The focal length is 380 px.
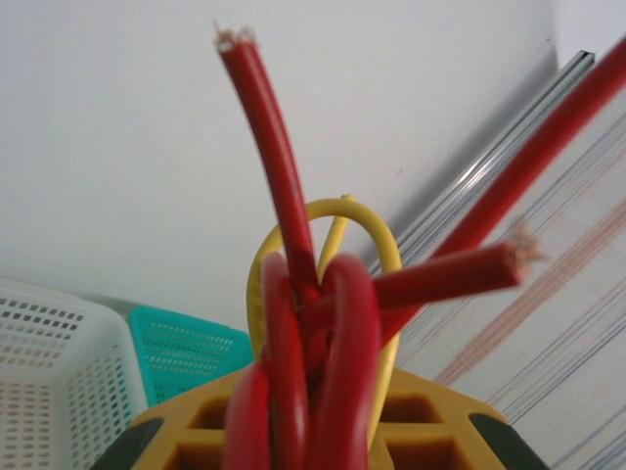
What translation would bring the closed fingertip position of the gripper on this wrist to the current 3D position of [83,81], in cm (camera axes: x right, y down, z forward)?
(-26.0, -20.8, 34.0)

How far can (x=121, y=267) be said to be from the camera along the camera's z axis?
0.606 meters

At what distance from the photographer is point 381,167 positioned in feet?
2.488

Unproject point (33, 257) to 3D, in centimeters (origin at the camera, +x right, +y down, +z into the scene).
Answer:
(-38.5, 3.4, 52.7)

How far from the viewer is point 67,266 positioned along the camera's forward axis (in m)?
0.561

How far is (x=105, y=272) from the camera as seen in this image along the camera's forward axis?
0.597 metres

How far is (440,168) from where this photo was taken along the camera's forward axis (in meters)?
0.858

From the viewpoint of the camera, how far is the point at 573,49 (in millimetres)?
838

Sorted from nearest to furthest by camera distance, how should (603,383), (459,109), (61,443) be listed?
(61,443), (603,383), (459,109)

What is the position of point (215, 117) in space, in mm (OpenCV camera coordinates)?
(-131, -162, 533)

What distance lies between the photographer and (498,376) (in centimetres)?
66.5

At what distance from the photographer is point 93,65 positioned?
16.92 inches

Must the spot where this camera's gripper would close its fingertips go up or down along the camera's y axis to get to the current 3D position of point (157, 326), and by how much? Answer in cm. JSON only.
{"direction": "down", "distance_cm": 10.7}

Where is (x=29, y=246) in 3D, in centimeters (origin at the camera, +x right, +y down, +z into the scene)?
(-38.2, 1.9, 51.6)

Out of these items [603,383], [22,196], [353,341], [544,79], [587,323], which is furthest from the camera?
[544,79]

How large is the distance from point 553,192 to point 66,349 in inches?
33.22

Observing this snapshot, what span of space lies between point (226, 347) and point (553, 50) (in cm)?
90.6

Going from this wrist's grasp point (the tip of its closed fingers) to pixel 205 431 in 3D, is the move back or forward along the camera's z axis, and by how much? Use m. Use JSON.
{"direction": "back", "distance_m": 0.033}

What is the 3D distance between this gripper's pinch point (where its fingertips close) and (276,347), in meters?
0.032

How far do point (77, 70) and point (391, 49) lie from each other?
44.7 cm

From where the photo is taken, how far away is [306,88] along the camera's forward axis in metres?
0.574

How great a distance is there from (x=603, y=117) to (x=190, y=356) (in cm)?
88.0

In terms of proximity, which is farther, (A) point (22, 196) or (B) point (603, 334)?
(B) point (603, 334)

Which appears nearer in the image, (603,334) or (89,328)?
(89,328)

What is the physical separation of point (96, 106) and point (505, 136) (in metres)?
0.778

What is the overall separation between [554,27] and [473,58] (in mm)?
220

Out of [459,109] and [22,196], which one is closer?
[22,196]
